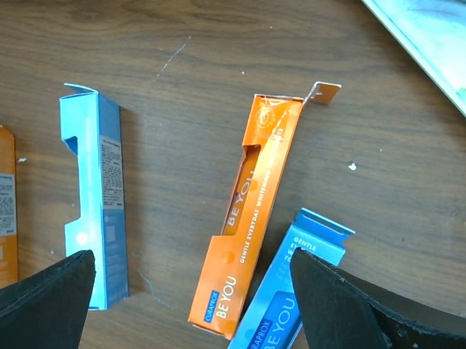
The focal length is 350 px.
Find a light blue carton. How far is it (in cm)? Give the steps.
Location: (91, 131)
Opposite edges: (88, 87), (99, 308)
Apparent size = sqrt((99 - 88)^2 + (308 - 87)^2) = 221 px
Real size: about 16.2 cm
Depth = focal length * real size / apparent size = 350 * 16.2 / 221 = 25.7 cm
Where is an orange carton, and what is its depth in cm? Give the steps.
Location: (233, 252)
Opposite edges: (196, 324), (295, 97)
Apparent size = sqrt((295 - 196)^2 + (324 - 97)^2) = 248 px
Real size: about 15.9 cm
Depth = focal length * real size / apparent size = 350 * 15.9 / 248 = 22.4 cm
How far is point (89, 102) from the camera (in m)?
0.25
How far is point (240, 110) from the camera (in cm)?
25.7
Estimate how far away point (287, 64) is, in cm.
24.8
